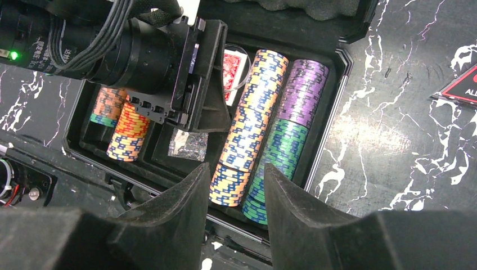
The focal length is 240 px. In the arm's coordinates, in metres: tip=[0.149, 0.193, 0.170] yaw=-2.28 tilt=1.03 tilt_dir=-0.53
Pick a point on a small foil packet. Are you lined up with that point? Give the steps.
Small foil packet: pixel (188, 145)
Where the gripper would land, going straight down: (272, 168)
Error right in the image ≈ -0.108 m
Error up in the image ≈ 0.032 m
Image right, in the arm's axes = (cos(yaw), sin(yaw)) = (cos(-2.28), sin(-2.28)) = (-0.651, -0.759)
Image up, in the arm's axes = (-sin(yaw), cos(yaw)) = (0.759, -0.651)
Move = error right · image right + error up · image up = -0.108 · (-0.651, -0.759) + 0.032 · (0.759, -0.651) = (0.095, 0.061) m
Target = tip + move = (0.149, 0.193) + (0.095, 0.061) = (0.244, 0.254) m
Length of the move = √(0.095² + 0.061²) = 0.113 m
Lined up (within 0.02 m)? 0.113 ≥ 0.02, so no
